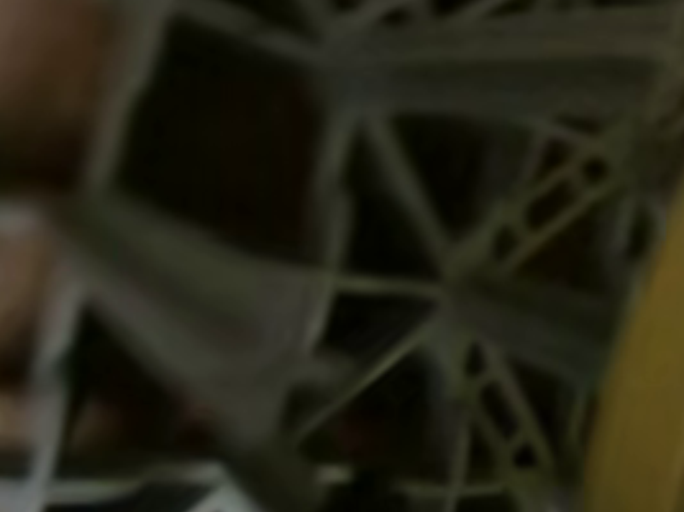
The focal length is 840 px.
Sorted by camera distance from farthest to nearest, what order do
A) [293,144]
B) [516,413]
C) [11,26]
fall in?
[516,413], [293,144], [11,26]

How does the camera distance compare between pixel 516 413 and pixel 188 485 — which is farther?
pixel 516 413

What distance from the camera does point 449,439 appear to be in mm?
176

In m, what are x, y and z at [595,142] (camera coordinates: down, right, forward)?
(-0.025, 0.056, 0.177)

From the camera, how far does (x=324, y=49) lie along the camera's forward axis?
0.15 meters

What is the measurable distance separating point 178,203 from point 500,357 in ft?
0.25

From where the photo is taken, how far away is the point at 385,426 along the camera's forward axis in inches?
6.66

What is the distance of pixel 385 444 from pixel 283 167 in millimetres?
60

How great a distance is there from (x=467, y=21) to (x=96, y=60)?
0.222 ft

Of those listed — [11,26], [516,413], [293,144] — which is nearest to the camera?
[11,26]

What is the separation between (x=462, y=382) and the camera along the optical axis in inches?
6.88

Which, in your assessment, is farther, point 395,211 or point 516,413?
point 516,413

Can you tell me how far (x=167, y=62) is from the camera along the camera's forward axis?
139 mm

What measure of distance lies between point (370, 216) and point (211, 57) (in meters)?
0.04

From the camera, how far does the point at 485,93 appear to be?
0.16m

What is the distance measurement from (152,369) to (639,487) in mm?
94

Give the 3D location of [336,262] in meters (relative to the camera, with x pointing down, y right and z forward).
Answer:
(0.001, 0.000, 0.158)

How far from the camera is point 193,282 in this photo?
147 mm

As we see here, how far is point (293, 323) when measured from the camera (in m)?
0.15

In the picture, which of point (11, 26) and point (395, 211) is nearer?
point (11, 26)

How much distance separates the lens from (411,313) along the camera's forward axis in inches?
6.57

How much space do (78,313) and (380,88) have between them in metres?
0.06

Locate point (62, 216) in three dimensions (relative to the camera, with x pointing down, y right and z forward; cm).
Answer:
(-0.6, -4.2, 13.7)
